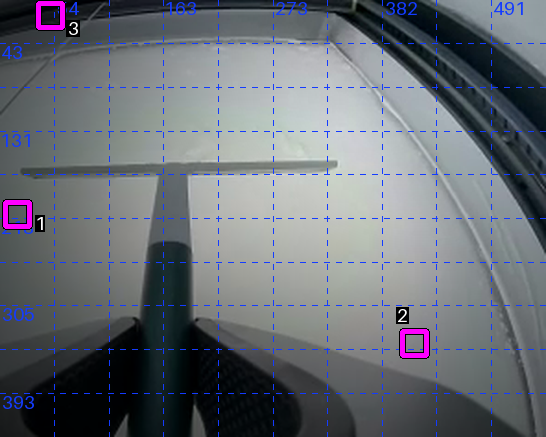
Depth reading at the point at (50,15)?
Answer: 24.3 centimetres
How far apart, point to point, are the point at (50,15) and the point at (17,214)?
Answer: 31.7 centimetres
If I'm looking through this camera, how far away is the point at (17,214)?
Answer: 15.5 centimetres
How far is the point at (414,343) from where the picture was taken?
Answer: 17.5 centimetres
